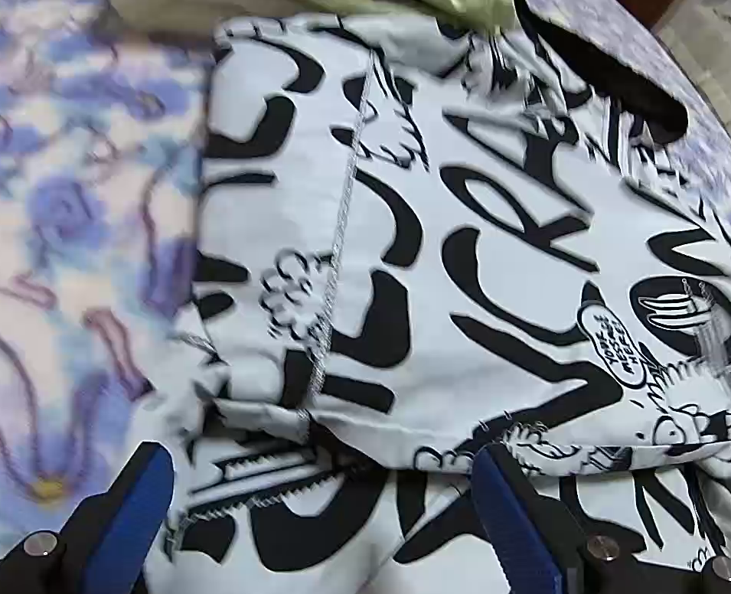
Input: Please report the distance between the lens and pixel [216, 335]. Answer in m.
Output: Approx. 0.159 m
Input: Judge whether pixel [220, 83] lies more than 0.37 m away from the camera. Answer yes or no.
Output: No
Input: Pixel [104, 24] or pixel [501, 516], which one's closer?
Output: Pixel [501, 516]
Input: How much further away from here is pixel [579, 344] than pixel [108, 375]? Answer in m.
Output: Approx. 0.067 m
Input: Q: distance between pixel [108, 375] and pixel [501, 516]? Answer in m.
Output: Approx. 0.143 m
